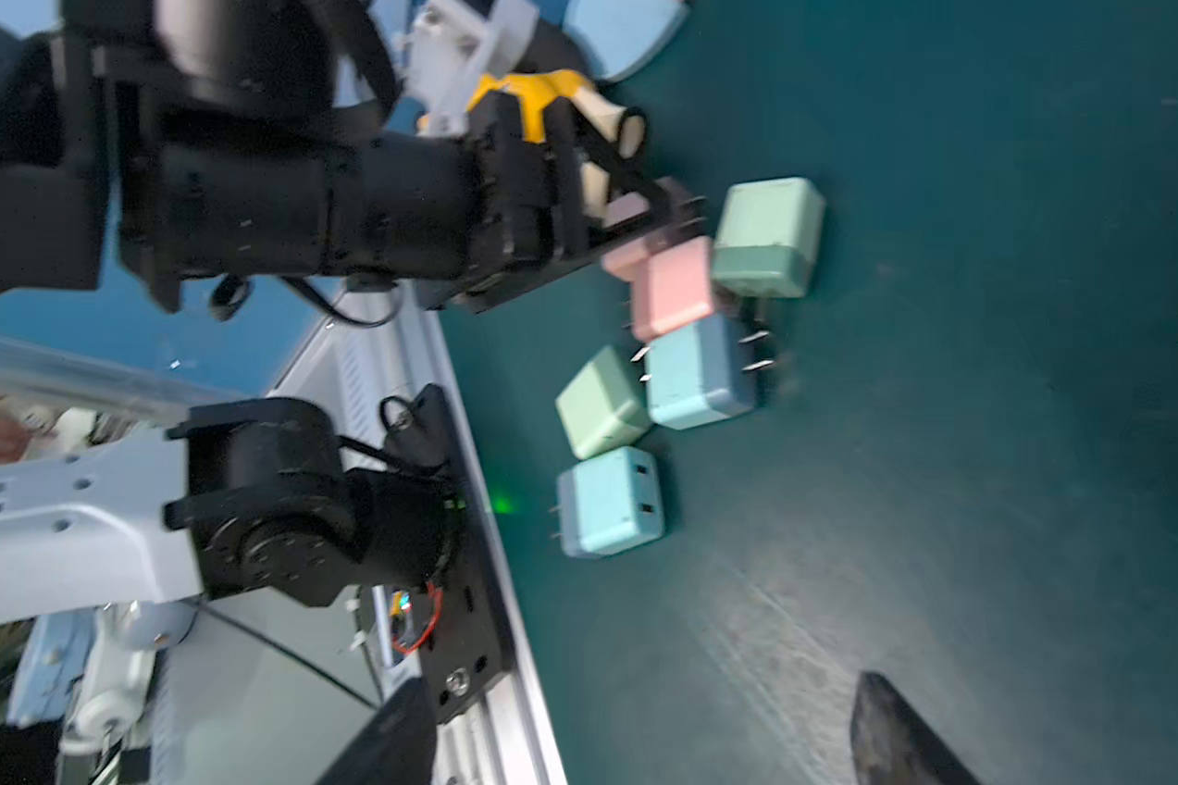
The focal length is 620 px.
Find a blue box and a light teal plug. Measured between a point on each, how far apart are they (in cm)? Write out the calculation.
Blue box: pixel (699, 382), depth ≈ 27.9 cm
Light teal plug: pixel (601, 405), depth ≈ 31.3 cm
Offset across the image ≈ 4.7 cm
Depth offset = 31.3 − 27.9 = 3.4 cm
Distance = √(offset across the image² + depth offset²) = √(4.7² + 3.4²) = 5.8 cm
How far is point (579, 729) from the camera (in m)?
0.301
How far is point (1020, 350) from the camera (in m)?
0.226
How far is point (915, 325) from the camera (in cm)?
25.2
